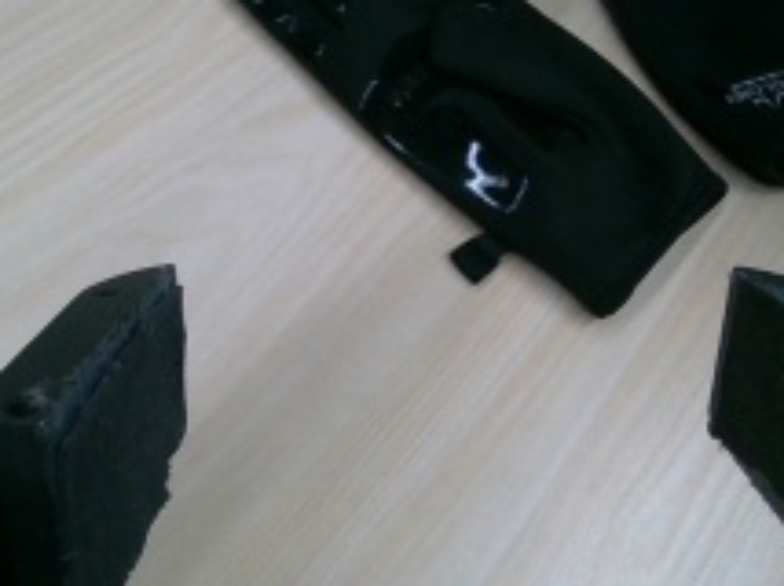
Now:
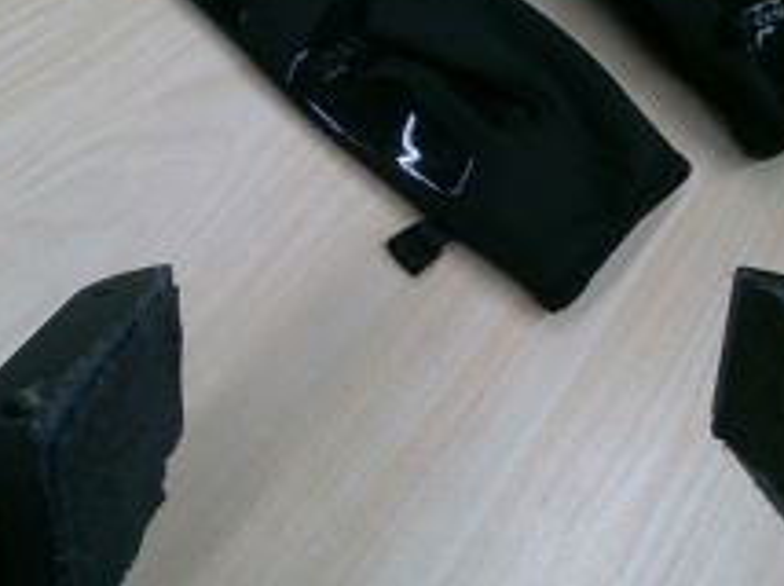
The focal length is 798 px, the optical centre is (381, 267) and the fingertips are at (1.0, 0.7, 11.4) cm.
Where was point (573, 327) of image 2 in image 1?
[620, 331]
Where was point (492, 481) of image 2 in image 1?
[547, 468]
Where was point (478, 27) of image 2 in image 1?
[530, 59]
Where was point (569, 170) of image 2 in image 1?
[615, 189]
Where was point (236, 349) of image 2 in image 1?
[317, 347]
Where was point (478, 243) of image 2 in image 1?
[532, 254]
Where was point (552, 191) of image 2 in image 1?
[599, 208]
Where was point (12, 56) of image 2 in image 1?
[120, 88]
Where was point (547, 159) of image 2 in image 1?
[595, 179]
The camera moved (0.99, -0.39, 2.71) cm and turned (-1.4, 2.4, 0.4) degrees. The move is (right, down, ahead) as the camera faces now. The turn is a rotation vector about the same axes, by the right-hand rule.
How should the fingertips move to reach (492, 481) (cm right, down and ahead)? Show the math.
Match in image 1: (547, 468)
Lens distortion: small
Corrected for the turn = (547, 468) rotated by (1.4, -2.4, -0.4) degrees = (513, 445)
Disparity in y = 445 - 481 = -36 px
Pixels from centre = 445 - 267 = 178 px
Depth = (focal length * move down - pixels from centre * move ahead) / disparity = (798 * (-0.39) - 178 * 2.71) / (-36) = (-311.22 - 482.38) / (-36) = -793.6 / (-36) = 22.0 cm
Right of the camera = (x - centre x) * depth / focal length = (492 - 381) * 22.0 / 798 = 3.1 cm
Down from the camera = (y - centre y) * depth / focal length = (481 - 267) * 22.0 / 798 = 5.9 cm
Offset = (right, down, depth) - fingertips = (3.1, 5.9, 22.0) - (1.0, 0.7, 11.4) = (2.1, 5.2, 10.6) cm
Would the fingertips close on that exact spot? no
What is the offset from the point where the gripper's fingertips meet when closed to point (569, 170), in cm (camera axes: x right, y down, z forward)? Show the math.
Match in image 1: (615, 189)
Lens distortion: small
Corrected for the turn = (615, 189) rotated by (1.4, -2.4, -0.4) degrees = (579, 169)
Disparity in x = 579 - 569 = 10 px
Pixels from centre = 579 - 381 = 198 px
Depth = (focal length * move right - pixels from centre * move ahead) / disparity = (798 * 0.99 - 198 * 2.71) / 10 = (790.02 - 536.58) / 10 = 253.44 / 10 = 25.3 cm
Right of the camera = (x - centre x) * depth / focal length = (569 - 381) * 25.3 / 798 = 6.0 cm
Down from the camera = (y - centre y) * depth / focal length = (170 - 267) * 25.3 / 798 = -3.1 cm
Offset = (right, down, depth) - fingertips = (6.0, -3.1, 25.3) - (1.0, 0.7, 11.4) = (5.0, -3.8, 13.9) cm
Would the fingertips close on that exact spot? no
